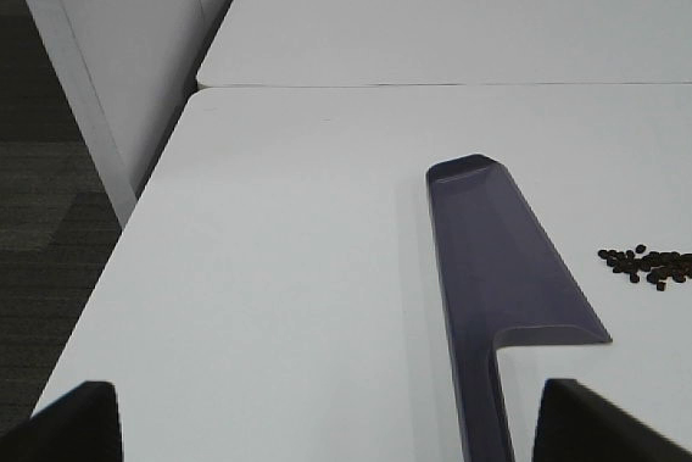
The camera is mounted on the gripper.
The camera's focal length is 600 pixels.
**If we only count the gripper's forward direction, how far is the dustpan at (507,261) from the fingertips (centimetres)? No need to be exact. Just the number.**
34

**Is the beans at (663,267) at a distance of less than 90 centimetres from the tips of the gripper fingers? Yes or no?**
yes

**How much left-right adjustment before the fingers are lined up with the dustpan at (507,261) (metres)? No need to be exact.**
0.15 right

